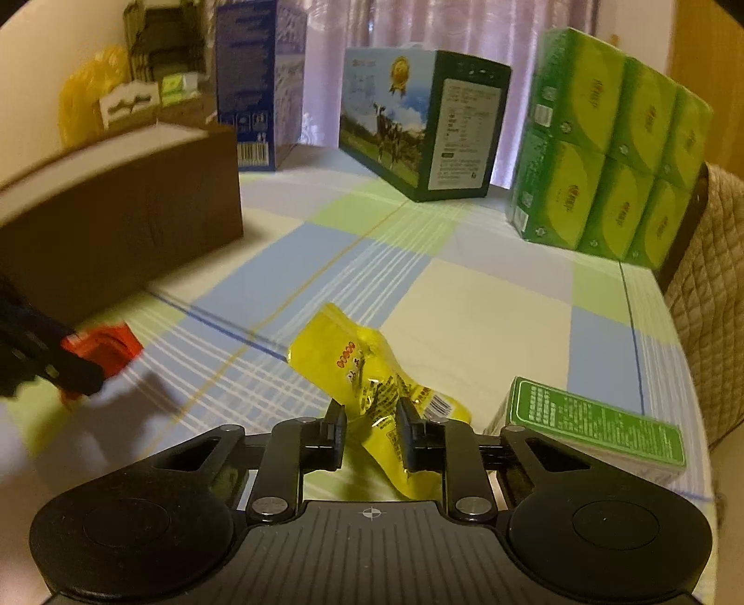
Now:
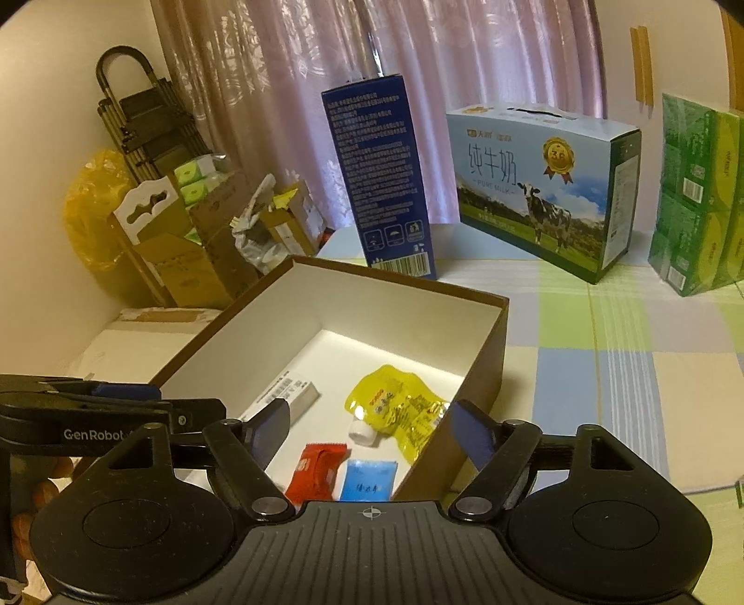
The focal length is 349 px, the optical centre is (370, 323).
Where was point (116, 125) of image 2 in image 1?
[133, 29]
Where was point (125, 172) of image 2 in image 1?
[123, 69]
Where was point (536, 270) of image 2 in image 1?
[365, 182]
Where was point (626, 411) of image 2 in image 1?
[349, 284]
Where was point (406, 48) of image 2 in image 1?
[401, 26]
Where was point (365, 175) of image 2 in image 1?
[231, 68]
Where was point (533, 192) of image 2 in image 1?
[381, 110]
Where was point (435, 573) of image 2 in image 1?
on the gripper
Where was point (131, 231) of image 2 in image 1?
[107, 120]
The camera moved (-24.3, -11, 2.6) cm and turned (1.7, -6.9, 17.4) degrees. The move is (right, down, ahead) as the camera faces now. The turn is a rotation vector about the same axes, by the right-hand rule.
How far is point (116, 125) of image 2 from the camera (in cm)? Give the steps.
In image 1: (133, 29)
Lens distortion: too large to triangulate
Depth by eye ≈ 106.6 cm
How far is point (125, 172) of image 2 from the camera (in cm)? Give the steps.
In image 1: (123, 69)
Lens distortion: too large to triangulate
Depth by eye ≈ 105.6 cm
